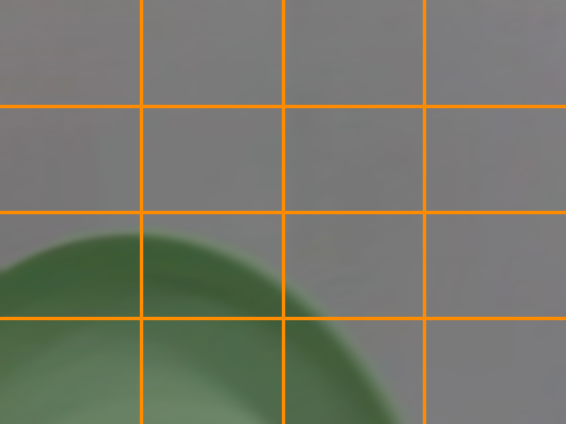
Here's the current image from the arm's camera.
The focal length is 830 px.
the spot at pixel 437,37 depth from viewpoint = 45 centimeters.
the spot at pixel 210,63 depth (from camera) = 49 centimeters.
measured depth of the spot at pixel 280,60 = 48 centimeters.
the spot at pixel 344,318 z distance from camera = 45 centimeters.
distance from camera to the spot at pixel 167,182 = 49 centimeters.
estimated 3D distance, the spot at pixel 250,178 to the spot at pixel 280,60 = 7 centimeters.
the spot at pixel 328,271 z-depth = 46 centimeters.
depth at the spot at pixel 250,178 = 48 centimeters.
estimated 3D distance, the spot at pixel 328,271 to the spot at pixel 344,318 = 3 centimeters.
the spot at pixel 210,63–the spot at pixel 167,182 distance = 7 centimeters.
